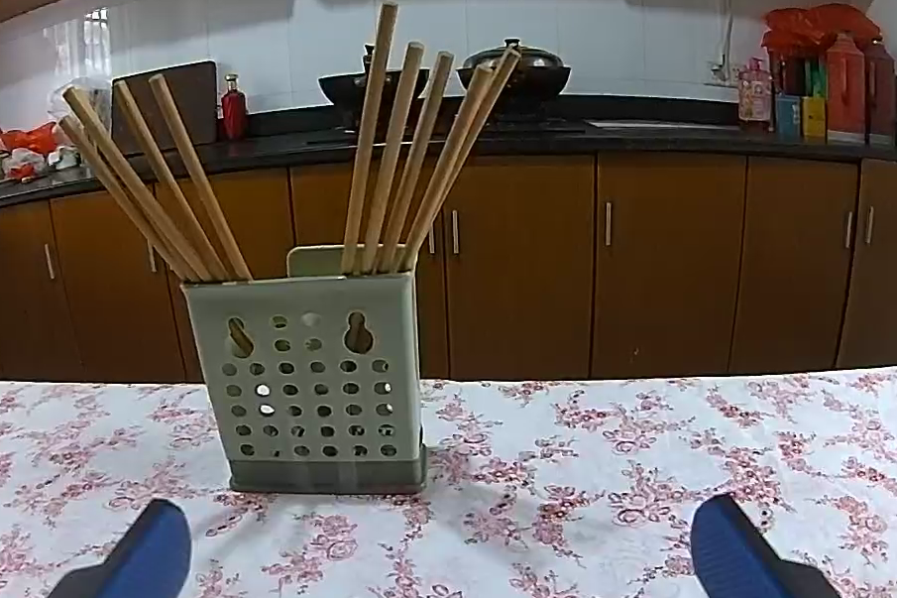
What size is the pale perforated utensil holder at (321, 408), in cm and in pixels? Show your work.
True size: about 15.5 cm
Edge pixels: (296, 248), (313, 492)
Apparent size = sqrt((313 - 296)^2 + (492 - 248)^2) = 245 px
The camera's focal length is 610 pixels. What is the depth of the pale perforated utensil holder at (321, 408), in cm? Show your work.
Distance from the camera = focal length * true size / apparent size = 610 * 15.5 / 245 = 38.6 cm
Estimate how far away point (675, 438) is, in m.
0.415
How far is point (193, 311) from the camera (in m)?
0.324
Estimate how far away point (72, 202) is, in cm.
145.0
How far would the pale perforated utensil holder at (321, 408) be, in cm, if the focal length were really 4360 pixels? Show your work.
Distance from the camera = focal length * true size / apparent size = 4360 * 15.5 / 245 = 275.8 cm
